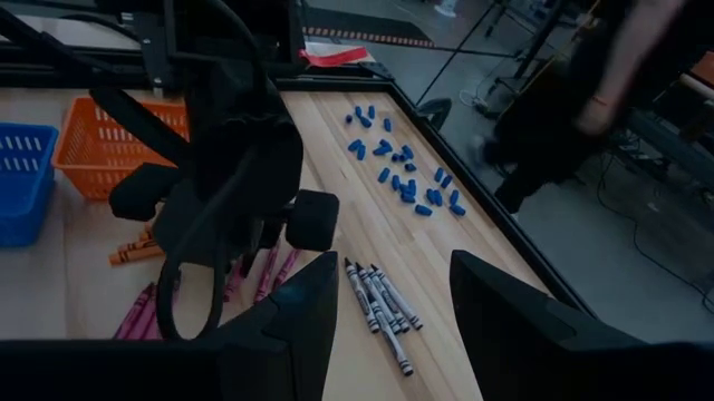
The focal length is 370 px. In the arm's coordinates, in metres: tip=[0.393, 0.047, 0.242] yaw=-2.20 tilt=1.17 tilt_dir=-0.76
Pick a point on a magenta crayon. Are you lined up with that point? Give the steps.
Magenta crayon: pixel (140, 304)
Going straight down, the gripper lands: below the image
Gap right in the image ≈ -0.139 m
Gap up in the image ≈ 0.097 m
Image right, in the arm's axes = (cos(yaw), sin(yaw)) = (cos(-2.20), sin(-2.20)) = (-0.589, -0.808)
Image up, in the arm's axes = (-sin(yaw), cos(yaw)) = (0.808, -0.589)
Move = gap right × image right + gap up × image up = -0.139 × (-0.589, -0.808) + 0.097 × (0.808, -0.589) = (0.160, 0.055) m
New position = tip + move = (0.393, 0.047) + (0.160, 0.055) = (0.553, 0.102) m
Distance to move = √(0.160² + 0.055²) = 0.169 m
Lined up (within 0.02 m)? 0.169 ≥ 0.02, so no
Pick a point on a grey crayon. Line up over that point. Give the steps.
Grey crayon: pixel (413, 318)
Going straight down, the gripper lands: below the image
Gap right in the image ≈ 0.123 m
Gap up in the image ≈ 0.127 m
Image right, in the arm's axes = (cos(yaw), sin(yaw)) = (cos(-2.20), sin(-2.20)) = (-0.589, -0.808)
Image up, in the arm's axes = (-sin(yaw), cos(yaw)) = (0.808, -0.589)
Move = gap right × image right + gap up × image up = 0.123 × (-0.589, -0.808) + 0.127 × (0.808, -0.589) = (0.030, -0.174) m
New position = tip + move = (0.393, 0.047) + (0.030, -0.174) = (0.423, -0.127) m
Distance to move = √(0.030² + (-0.174)²) = 0.177 m
Lined up before the move (within 0.02 m)? 0.177 ≥ 0.02, so no
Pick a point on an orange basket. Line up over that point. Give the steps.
Orange basket: pixel (100, 152)
Going straight down, the gripper lands: below the image
Gap right in the image ≈ -0.250 m
Gap up in the image ≈ 0.270 m
Image right, in the arm's axes = (cos(yaw), sin(yaw)) = (cos(-2.20), sin(-2.20)) = (-0.589, -0.808)
Image up, in the arm's axes = (-sin(yaw), cos(yaw)) = (0.808, -0.589)
Move = gap right × image right + gap up × image up = -0.250 × (-0.589, -0.808) + 0.270 × (0.808, -0.589) = (0.365, 0.043) m
New position = tip + move = (0.393, 0.047) + (0.365, 0.043) = (0.758, 0.090) m
Distance to move = √(0.365² + 0.043²) = 0.368 m
Lined up before the move (within 0.02 m)? 0.368 ≥ 0.02, so no
